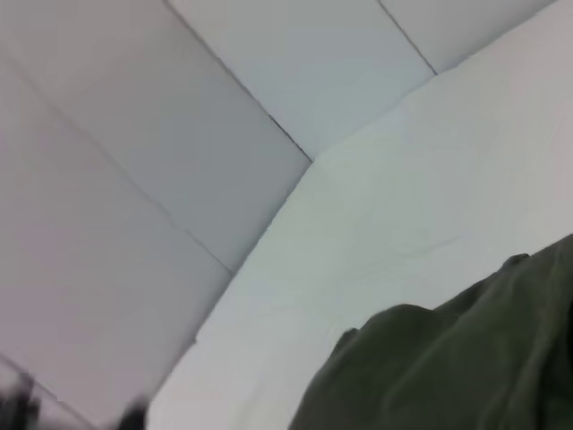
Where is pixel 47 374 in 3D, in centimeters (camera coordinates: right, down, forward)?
(-38.4, 24.9, 86.1)

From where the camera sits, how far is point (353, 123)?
1.241m

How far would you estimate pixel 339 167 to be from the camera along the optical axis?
1129mm

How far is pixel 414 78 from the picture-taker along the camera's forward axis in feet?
3.603

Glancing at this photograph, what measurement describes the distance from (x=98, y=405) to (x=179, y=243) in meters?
0.329

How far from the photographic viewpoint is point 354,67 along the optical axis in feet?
3.740

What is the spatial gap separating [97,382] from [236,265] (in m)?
0.360

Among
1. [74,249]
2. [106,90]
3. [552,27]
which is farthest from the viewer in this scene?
[106,90]

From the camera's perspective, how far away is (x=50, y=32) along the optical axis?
1048mm

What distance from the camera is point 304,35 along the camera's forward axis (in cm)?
113.9

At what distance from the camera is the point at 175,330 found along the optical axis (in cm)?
101.3

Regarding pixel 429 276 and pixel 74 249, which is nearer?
pixel 429 276

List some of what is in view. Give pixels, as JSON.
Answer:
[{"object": "shirt", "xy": [447, 367]}]

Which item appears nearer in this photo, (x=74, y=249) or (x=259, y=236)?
(x=74, y=249)

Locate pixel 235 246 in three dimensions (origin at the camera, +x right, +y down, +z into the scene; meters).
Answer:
(-0.121, 0.065, 1.158)

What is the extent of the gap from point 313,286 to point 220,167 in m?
0.533

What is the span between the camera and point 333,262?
750 mm

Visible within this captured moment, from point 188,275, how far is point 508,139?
66.2 centimetres
